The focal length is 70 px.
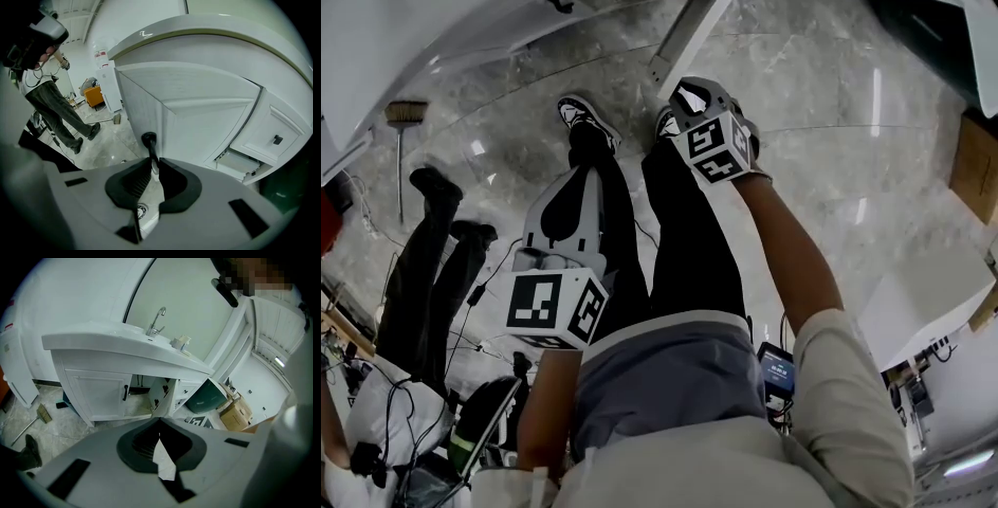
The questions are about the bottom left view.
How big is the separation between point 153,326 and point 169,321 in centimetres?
32.0

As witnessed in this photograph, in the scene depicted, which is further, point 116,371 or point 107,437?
point 116,371

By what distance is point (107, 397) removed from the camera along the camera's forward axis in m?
0.347

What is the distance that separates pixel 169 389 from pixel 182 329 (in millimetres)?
830

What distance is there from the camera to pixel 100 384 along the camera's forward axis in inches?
11.04

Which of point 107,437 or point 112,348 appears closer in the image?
point 107,437

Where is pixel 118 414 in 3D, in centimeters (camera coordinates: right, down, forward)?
(-30.0, 25.1, 49.9)

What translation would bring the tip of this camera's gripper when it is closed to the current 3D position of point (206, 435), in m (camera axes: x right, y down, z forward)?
(0.041, -0.001, -0.055)

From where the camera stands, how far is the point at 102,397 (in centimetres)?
33.6

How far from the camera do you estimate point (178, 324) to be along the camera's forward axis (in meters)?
0.749

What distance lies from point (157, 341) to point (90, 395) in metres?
0.641

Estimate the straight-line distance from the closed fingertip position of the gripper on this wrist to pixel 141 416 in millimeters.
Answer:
626

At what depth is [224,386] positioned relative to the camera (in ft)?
5.431

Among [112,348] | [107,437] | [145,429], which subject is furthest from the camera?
[112,348]

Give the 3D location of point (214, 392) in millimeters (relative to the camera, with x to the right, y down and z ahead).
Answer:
(681, 121, 748)

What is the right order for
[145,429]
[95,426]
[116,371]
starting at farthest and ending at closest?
[95,426] → [116,371] → [145,429]

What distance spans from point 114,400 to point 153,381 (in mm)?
441

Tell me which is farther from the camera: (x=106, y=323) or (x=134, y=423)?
(x=106, y=323)

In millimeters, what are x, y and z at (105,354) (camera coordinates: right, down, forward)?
(-177, -93, 211)

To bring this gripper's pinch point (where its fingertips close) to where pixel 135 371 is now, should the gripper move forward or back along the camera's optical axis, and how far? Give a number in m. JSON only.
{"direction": "forward", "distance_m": 0.195}

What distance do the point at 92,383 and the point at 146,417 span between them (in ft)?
2.003

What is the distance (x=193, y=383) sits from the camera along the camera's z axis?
0.540 meters

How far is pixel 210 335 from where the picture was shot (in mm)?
996

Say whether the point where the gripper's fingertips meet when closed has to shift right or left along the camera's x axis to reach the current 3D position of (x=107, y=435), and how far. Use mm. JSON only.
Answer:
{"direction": "left", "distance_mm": 57}

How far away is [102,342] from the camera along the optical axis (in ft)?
0.543

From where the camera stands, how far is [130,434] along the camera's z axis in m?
0.062

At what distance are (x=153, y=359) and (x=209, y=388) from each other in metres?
0.834
